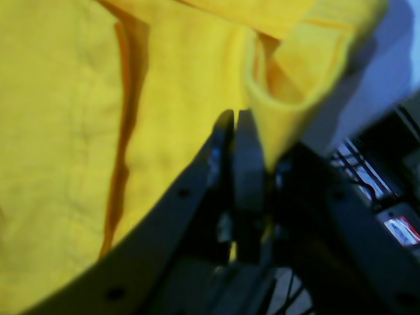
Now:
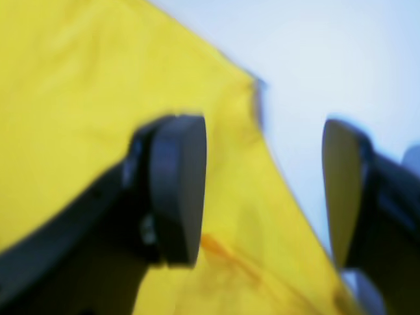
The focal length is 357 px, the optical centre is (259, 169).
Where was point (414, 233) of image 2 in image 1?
on the gripper
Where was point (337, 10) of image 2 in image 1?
out of view
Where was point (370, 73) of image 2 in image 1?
out of view
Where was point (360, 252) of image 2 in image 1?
on the gripper
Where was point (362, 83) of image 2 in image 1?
out of view
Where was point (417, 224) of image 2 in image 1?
on the gripper
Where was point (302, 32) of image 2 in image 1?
out of view
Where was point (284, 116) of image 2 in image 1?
out of view
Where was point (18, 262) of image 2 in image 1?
on the gripper
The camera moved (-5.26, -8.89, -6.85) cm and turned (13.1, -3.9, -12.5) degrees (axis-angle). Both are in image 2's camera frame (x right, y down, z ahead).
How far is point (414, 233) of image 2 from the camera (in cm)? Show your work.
Same point in image 1: it moves with the camera, so can't triangulate
Depth ≈ 7.1 cm
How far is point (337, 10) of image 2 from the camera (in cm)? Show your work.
Same point in image 1: out of view, so can't triangulate
Depth ≈ 17.3 cm
